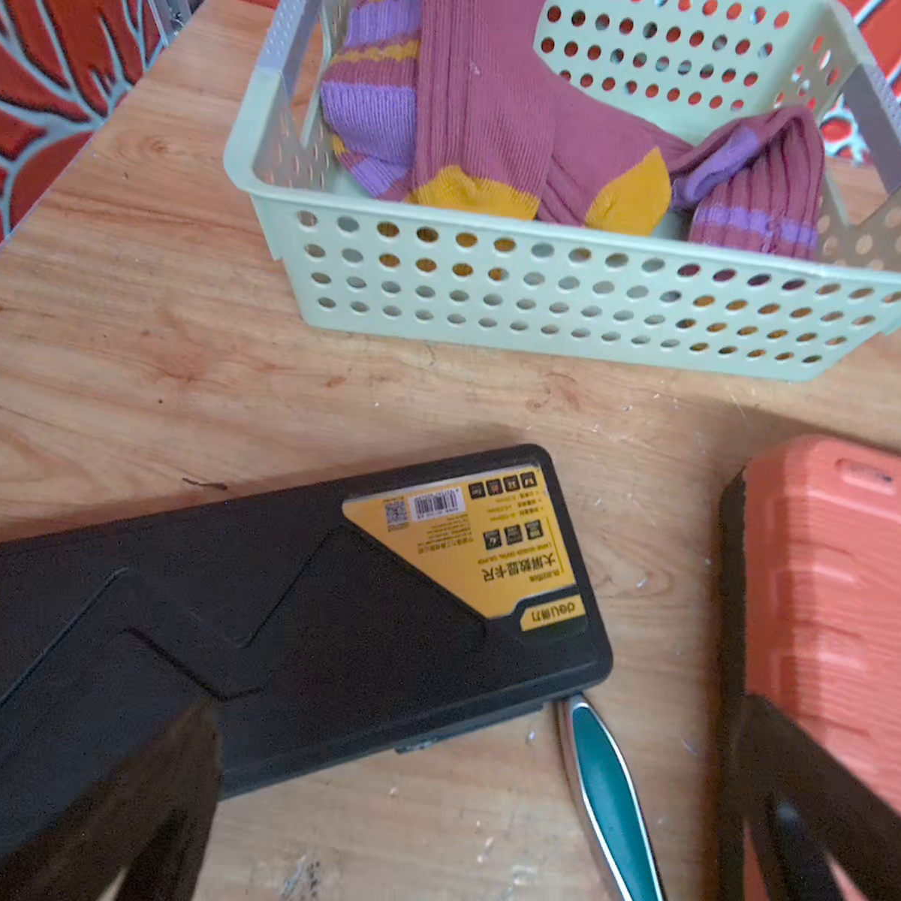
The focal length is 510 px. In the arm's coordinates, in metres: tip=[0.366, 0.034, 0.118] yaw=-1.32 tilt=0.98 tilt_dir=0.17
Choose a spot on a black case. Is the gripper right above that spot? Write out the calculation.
Black case: pixel (135, 639)
Spot straight below the gripper: (445, 727)
Offset right in the picture: about -0.101 m
Offset up in the picture: about 0.024 m
Picture right, in the arm's axes = (cos(yaw), sin(yaw)) = (cos(-1.32), sin(-1.32)) = (0.248, -0.969)
Picture up, in the arm's axes = (-sin(yaw), cos(yaw)) = (0.969, 0.248)
Move = offset right * picture right + offset up * picture up = -0.101 * (0.248, -0.969) + 0.024 * (0.969, 0.248) = (-0.002, 0.104) m
New position = tip + move = (0.366, 0.034) + (-0.002, 0.104) = (0.364, 0.138) m
Length of the move = sqrt((-0.002)^2 + 0.104^2) = 0.104 m
Lined up (within 0.02 m)? 0.104 >= 0.02, so no
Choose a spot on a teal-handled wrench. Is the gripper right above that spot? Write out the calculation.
Teal-handled wrench: pixel (606, 797)
Spot straight below the gripper: (445, 727)
Offset right in the picture: about 0.056 m
Offset up in the picture: about -0.019 m
Picture right, in the arm's axes = (cos(yaw), sin(yaw)) = (cos(-1.32), sin(-1.32)) = (0.248, -0.969)
Picture up, in the arm's axes = (-sin(yaw), cos(yaw)) = (0.969, 0.248)
Move = offset right * picture right + offset up * picture up = 0.056 * (0.248, -0.969) + (-0.019) * (0.969, 0.248) = (-0.005, -0.059) m
New position = tip + move = (0.366, 0.034) + (-0.005, -0.059) = (0.361, -0.025) m
Length of the move = sqrt((-0.005)^2 + (-0.059)^2) = 0.059 m
Lined up (within 0.02 m)? 0.059 >= 0.02, so no
